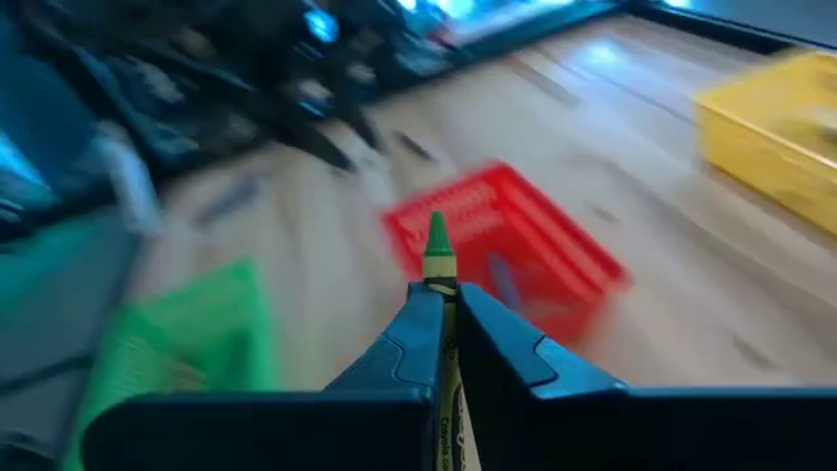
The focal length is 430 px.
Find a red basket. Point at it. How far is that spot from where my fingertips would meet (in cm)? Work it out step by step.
Where the fingertips would meet: pixel (455, 306), depth ≈ 10.9 cm
Red basket: pixel (506, 224), depth ≈ 35.7 cm
Forward = object depth - fingertip depth = 35.7 - 10.9 = 24.8 cm
Right of the fingertips ≈ 6.7 cm
Down from the fingertips ≈ -2.6 cm
Total distance = √(forward² + right² + down²) = √(24.8² + 6.7² + (-2.6)²) = 25.8 cm
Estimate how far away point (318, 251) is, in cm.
41.2
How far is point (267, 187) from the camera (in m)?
0.53
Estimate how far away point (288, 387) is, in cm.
30.8
